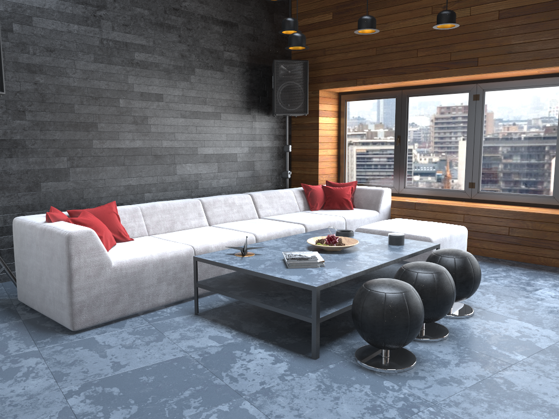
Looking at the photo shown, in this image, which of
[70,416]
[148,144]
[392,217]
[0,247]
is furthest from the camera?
[392,217]

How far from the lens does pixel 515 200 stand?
546 cm

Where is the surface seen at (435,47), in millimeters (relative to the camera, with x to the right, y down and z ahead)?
(1753, -1815, 5444)

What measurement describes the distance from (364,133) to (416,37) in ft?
4.99

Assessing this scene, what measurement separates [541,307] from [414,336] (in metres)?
1.61

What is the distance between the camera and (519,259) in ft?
16.6

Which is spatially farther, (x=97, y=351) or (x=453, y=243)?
(x=453, y=243)

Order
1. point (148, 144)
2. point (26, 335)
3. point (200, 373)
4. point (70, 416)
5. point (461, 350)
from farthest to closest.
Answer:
point (148, 144)
point (26, 335)
point (461, 350)
point (200, 373)
point (70, 416)

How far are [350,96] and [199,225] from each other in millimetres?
3293

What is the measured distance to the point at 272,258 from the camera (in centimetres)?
340

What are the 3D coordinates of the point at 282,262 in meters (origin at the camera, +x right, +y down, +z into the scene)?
(0.02, 0.37, 3.27)

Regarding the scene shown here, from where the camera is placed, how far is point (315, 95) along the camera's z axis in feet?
21.8

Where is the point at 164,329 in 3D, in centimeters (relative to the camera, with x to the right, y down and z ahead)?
(-77, 81, 323)

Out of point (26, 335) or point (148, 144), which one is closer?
point (26, 335)

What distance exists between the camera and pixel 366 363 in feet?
8.78

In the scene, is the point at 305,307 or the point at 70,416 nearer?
the point at 70,416

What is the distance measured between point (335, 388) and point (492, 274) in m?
2.77

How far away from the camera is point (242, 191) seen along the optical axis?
6.39m

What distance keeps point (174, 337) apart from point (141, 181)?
2591 millimetres

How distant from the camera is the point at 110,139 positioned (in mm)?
4964

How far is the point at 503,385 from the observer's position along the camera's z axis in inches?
97.1

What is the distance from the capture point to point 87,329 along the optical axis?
3.22 m

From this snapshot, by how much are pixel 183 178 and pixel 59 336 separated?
2.83 meters
